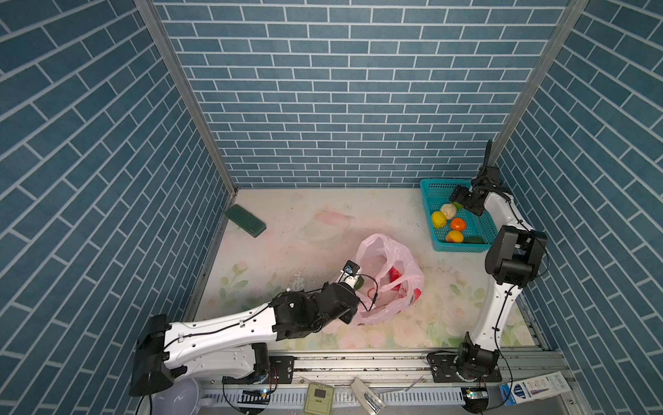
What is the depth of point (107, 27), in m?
0.609
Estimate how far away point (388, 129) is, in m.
1.031
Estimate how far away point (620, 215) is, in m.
0.613
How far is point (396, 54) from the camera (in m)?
0.818
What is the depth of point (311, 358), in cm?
78.7
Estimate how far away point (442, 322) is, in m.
0.848
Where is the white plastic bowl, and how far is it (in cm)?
(183, 392), 70.9 cm
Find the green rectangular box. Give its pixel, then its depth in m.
(243, 219), 1.110 m
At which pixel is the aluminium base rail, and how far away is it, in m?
(310, 367), 0.764 m
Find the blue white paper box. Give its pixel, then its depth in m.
(552, 384), 0.718 m
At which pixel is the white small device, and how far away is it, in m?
(362, 392), 0.698 m
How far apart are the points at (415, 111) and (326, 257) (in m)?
0.662
